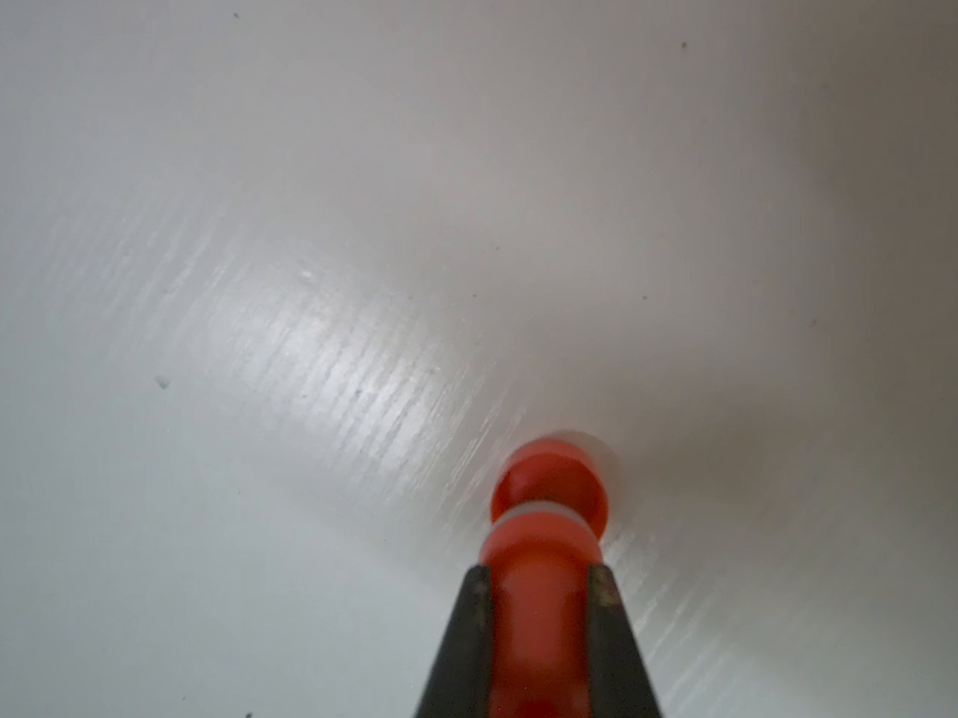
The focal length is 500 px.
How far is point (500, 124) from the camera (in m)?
0.106
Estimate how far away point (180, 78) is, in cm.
10.2
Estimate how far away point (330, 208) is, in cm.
10.7
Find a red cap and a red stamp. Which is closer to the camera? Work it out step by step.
Red cap: pixel (550, 479), depth ≈ 11.2 cm
Red stamp: pixel (538, 653), depth ≈ 7.3 cm
Depths: 7.3 < 11.2
Closer to the camera: red stamp
